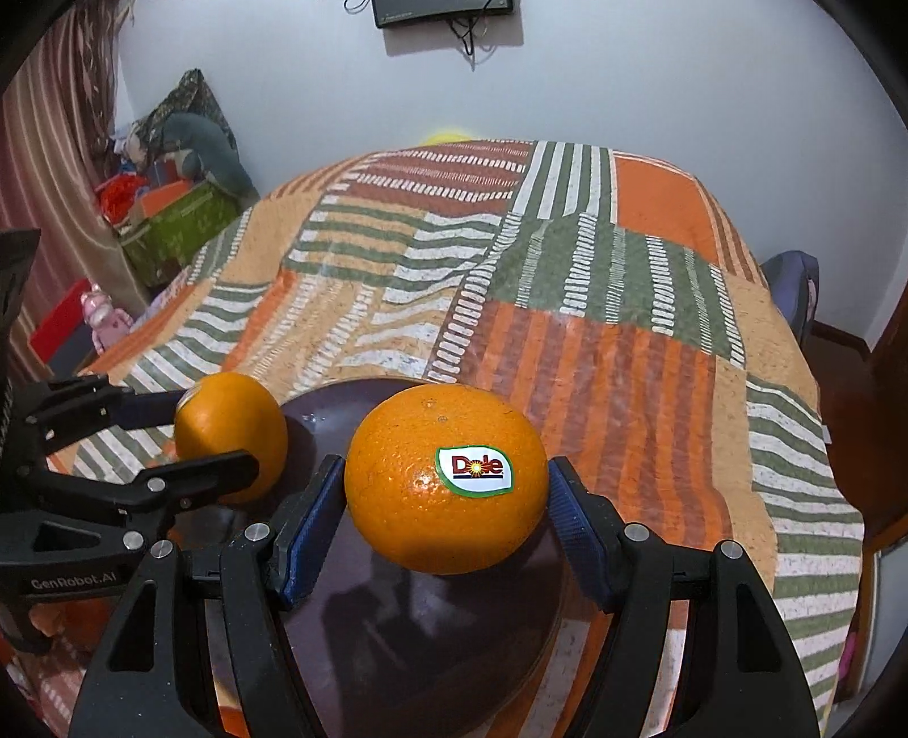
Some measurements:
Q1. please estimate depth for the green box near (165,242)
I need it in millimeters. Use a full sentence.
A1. Seen from the camera, the green box near (165,242) lies at a depth of 942 millimeters.

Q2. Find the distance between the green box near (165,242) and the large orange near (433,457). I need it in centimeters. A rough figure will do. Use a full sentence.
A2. Taking depth into account, the green box near (165,242) and the large orange near (433,457) are 145 centimeters apart.

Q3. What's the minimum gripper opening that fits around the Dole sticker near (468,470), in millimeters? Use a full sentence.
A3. The span of the Dole sticker near (468,470) from edge to edge is 13 millimeters.

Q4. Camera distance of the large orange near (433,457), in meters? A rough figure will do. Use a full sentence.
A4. The large orange near (433,457) is at a depth of 0.09 meters.

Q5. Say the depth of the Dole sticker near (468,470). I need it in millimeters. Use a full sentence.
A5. Seen from the camera, the Dole sticker near (468,470) lies at a depth of 87 millimeters.

